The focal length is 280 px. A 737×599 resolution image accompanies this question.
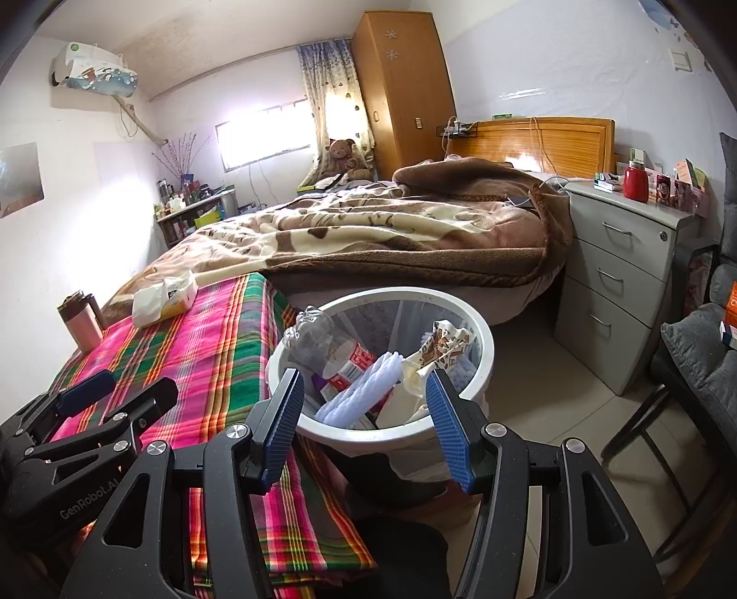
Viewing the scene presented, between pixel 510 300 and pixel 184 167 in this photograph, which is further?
pixel 184 167

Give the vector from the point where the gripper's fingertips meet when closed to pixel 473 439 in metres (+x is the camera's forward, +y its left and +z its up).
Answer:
(-0.054, -0.033, -0.004)

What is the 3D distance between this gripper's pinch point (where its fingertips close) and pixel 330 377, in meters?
0.19

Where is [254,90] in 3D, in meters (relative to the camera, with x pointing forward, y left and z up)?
(2.030, 1.040, 2.111)

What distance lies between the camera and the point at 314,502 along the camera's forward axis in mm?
192

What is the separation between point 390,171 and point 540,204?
1.79 metres

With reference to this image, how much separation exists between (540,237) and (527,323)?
47.2cm

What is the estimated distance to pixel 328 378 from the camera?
0.31m

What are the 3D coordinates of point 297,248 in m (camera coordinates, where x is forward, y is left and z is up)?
(0.854, 0.196, 0.179)

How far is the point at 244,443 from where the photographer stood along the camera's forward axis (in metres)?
0.07

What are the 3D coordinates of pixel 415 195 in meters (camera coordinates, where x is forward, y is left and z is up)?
(1.186, -0.244, 0.496)

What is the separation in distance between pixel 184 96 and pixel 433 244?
3021 millimetres

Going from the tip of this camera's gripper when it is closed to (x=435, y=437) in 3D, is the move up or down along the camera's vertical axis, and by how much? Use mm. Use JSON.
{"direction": "down", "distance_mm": 67}

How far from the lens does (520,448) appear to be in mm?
67

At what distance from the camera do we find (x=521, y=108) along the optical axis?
1114 millimetres

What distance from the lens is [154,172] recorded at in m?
1.96

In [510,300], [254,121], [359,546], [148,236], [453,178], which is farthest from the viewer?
[254,121]

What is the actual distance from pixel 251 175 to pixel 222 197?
0.51 meters

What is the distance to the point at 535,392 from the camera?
732 mm

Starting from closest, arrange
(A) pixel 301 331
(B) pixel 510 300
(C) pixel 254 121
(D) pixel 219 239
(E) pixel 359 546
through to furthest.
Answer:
1. (E) pixel 359 546
2. (A) pixel 301 331
3. (B) pixel 510 300
4. (D) pixel 219 239
5. (C) pixel 254 121

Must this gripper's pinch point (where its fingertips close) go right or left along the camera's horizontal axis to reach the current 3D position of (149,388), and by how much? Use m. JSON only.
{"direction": "left", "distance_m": 0.111}

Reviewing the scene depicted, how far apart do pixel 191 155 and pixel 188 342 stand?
277.6 cm

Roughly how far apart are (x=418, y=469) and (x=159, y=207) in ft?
9.29

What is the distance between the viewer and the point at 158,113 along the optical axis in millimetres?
1845

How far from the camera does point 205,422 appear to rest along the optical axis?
0.773 ft

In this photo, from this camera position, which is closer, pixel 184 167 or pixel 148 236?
pixel 148 236

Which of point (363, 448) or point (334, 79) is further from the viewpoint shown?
point (334, 79)
